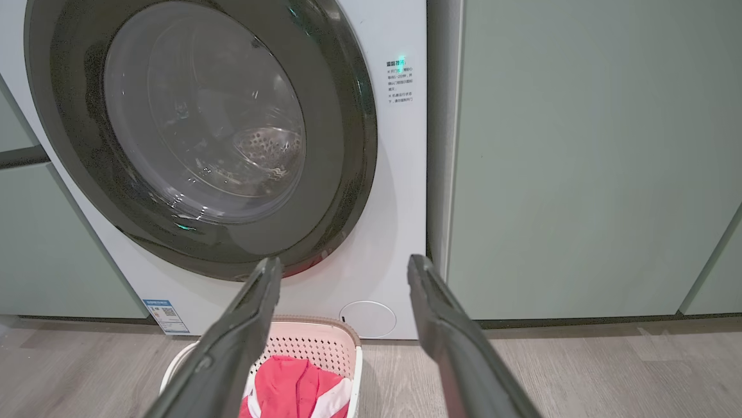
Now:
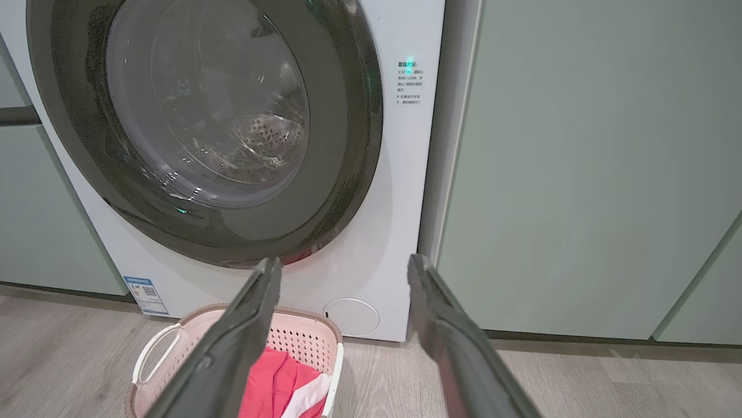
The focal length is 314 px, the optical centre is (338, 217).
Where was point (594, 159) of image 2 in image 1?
[596, 136]
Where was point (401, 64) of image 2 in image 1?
[389, 64]
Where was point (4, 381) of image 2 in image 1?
[38, 411]
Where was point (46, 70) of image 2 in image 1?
[49, 109]
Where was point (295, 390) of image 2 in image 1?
[319, 397]
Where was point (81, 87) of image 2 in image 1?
[83, 121]
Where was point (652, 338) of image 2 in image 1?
[679, 312]
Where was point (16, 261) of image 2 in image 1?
[40, 294]
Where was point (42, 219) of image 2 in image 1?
[60, 252]
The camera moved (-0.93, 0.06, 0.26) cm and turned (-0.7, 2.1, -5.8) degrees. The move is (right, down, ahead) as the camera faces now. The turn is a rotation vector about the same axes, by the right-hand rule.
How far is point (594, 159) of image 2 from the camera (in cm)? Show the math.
Same point in image 1: (596, 136)
Lens distortion: too large to triangulate
Depth ≈ 39.8 cm
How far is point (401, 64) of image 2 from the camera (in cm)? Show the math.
Same point in image 1: (389, 64)
Lens distortion: small
Corrected for the turn = (389, 64) rotated by (0.7, -2.1, 5.8) degrees = (393, 66)
Disparity in x = 393 - 401 = -8 px, too small to triangulate
Depth ≈ 36.7 cm
